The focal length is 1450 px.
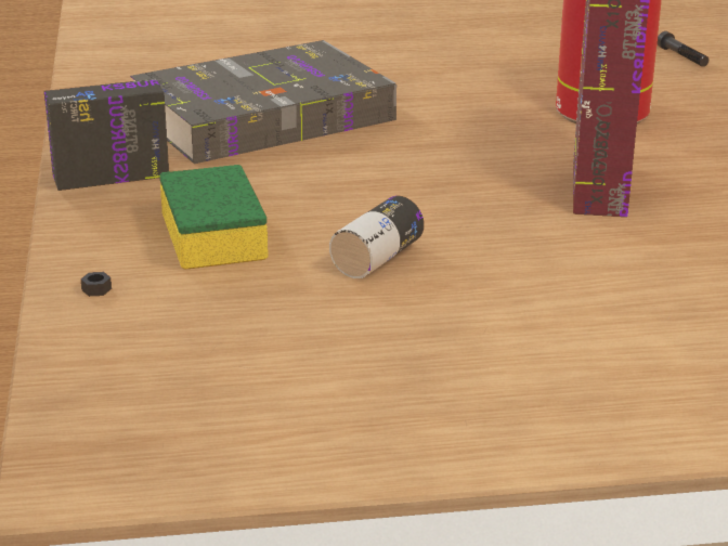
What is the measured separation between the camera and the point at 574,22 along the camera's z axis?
3.597ft

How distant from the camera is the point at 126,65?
124.8cm

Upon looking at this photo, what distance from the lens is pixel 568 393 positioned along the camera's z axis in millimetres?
789

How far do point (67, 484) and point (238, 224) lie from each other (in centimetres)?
24.7

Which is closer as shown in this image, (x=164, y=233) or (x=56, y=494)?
(x=56, y=494)

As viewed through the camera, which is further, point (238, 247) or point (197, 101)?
point (197, 101)

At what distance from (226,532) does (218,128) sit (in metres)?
0.733

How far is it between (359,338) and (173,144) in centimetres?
31.8

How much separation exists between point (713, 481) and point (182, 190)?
15.76 inches

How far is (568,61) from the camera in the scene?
1.115 metres

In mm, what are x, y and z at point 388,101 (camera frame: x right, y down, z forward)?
(19, -134, 1127)

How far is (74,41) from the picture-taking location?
51.28 inches

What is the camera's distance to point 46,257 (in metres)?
0.929

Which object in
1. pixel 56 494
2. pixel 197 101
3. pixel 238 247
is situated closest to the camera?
pixel 56 494

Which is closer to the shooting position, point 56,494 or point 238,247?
point 56,494

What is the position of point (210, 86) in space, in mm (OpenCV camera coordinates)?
(-119, -145, 1118)

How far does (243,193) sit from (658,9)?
368mm

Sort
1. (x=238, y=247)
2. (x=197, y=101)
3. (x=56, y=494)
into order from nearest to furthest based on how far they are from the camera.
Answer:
(x=56, y=494) → (x=238, y=247) → (x=197, y=101)

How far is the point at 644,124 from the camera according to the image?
1.134 metres

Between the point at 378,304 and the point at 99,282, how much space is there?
0.171 m

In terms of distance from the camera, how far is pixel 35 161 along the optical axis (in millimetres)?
2805

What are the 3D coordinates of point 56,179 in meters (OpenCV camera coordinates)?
(-0.216, -0.066, 1.014)

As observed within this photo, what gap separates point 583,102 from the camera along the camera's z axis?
950mm
